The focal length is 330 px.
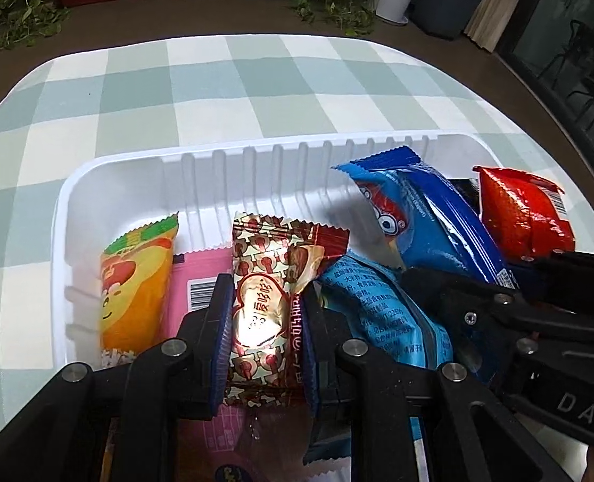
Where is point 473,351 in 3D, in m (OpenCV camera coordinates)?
(0.064, 0.041, 0.101)

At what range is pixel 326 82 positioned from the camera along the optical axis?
0.820 ft

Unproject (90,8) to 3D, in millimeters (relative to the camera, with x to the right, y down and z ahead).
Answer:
(-986, -1108, 1051)

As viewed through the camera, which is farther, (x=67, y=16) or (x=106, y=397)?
(x=67, y=16)

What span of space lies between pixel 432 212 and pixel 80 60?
296mm

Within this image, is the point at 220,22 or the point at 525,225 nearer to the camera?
the point at 525,225

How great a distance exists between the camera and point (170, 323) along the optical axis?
0.424 ft

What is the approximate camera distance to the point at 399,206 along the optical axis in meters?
0.145

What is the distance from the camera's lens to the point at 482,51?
1.815 meters

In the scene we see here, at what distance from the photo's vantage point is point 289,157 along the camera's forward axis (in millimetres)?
172

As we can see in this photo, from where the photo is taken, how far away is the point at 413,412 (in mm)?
72

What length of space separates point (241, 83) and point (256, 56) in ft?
0.158

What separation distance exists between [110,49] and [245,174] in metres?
0.200

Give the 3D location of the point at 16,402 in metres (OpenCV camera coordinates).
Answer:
(-0.122, 0.080, 0.094)

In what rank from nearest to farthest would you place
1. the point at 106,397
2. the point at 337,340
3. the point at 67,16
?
the point at 106,397
the point at 337,340
the point at 67,16

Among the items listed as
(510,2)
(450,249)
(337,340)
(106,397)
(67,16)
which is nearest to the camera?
(106,397)

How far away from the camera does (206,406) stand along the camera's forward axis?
0.220ft

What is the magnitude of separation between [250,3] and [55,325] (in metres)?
1.687

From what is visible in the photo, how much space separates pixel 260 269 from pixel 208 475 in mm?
91

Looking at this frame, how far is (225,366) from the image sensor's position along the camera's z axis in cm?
9.2

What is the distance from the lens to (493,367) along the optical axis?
3.54 inches

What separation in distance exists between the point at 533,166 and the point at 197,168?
0.326 metres

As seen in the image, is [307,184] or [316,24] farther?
[316,24]
